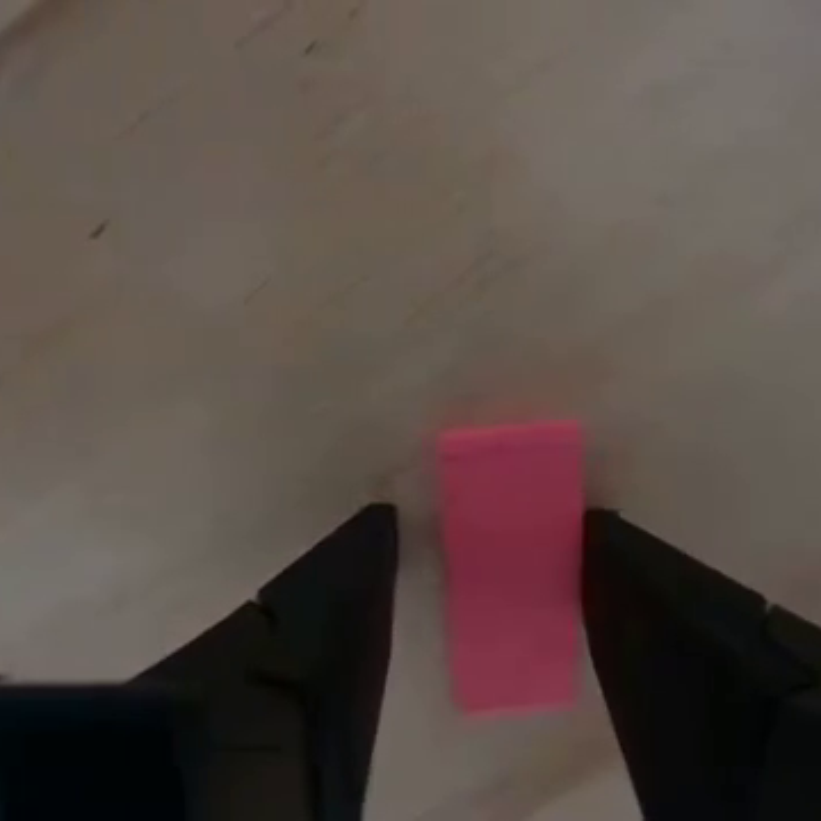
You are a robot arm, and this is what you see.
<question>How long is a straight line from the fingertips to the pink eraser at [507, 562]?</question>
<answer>About 0.5 in from the pink eraser at [507, 562].</answer>
